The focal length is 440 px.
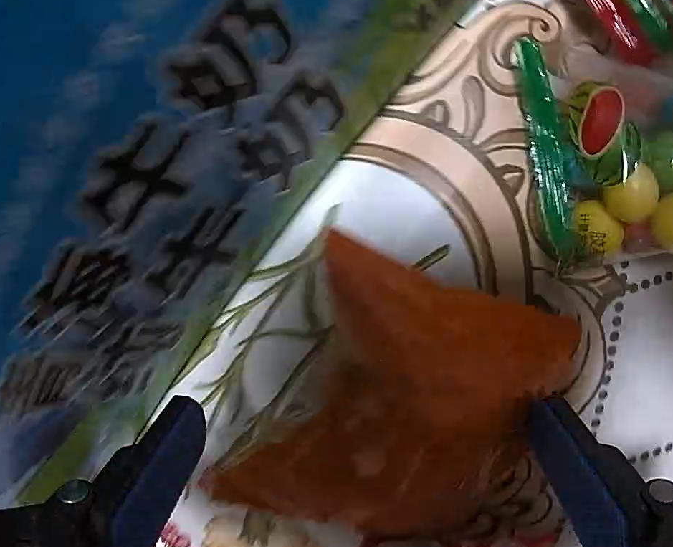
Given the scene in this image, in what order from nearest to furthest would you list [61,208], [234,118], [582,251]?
[61,208]
[234,118]
[582,251]

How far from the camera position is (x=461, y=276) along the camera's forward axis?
12.6cm

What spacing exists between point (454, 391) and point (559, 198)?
0.061 metres

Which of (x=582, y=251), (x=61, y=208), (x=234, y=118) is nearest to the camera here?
(x=61, y=208)

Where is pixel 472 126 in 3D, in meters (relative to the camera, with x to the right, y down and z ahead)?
(0.042, -0.046, 0.126)

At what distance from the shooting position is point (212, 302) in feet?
0.452

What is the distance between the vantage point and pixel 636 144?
0.093m

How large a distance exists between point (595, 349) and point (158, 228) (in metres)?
0.125

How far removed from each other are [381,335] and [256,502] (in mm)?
72

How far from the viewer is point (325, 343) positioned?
136mm

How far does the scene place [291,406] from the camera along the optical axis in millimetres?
139

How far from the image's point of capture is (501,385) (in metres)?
0.109

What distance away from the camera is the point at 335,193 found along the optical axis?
138mm

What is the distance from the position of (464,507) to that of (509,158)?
11.1 centimetres

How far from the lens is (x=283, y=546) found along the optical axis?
14.3cm

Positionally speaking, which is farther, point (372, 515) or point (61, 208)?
point (372, 515)

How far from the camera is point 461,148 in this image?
0.127 m

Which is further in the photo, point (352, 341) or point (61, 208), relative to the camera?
point (352, 341)

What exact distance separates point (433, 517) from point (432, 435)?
0.034 m

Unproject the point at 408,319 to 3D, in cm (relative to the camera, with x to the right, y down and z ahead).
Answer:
(2.0, 1.3, 12.0)

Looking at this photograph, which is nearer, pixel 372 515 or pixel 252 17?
pixel 252 17

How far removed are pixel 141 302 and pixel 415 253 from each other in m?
0.079

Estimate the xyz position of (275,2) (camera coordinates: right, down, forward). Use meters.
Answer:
(-0.012, -0.050, 0.070)
